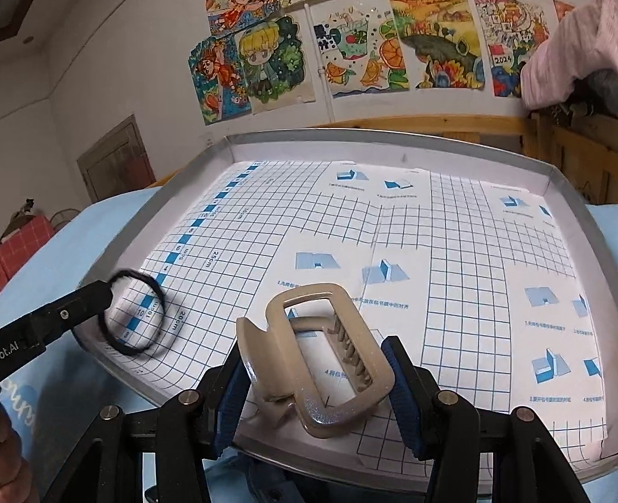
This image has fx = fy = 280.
In this picture, how far from the camera is the spot at x=103, y=384?
1: 29.0 centimeters
2: 7.2 centimeters
3: 14.4 centimeters
3: 14.4 centimeters
Please determine how far apart the spot at x=163, y=53 and the spot at x=347, y=225 are.
1: 73.9 centimeters
2: 40.7 centimeters
3: 134.1 centimeters
4: 243.3 centimeters
3: 134.1 centimeters
Give me the depth of the spot at x=441, y=163.
1: 23.5 centimeters
2: 7.5 centimeters
3: 4.3 centimeters
4: 13.3 centimeters
1: 23.5 centimeters
Report the depth value at the spot at x=415, y=324.
1: 13.6 centimeters
2: 9.0 centimeters
1: 13.6 centimeters
What's the camera's distance to the spot at x=163, y=53?
1: 43.3 centimeters
2: 195.7 centimeters
3: 92.0 centimeters
4: 416.1 centimeters
3: 92.0 centimeters
How much is the distance from the spot at x=441, y=163 to the spot at x=425, y=396?
1: 22.5 centimeters
2: 4.8 centimeters
3: 10.4 centimeters
1: 22.5 centimeters
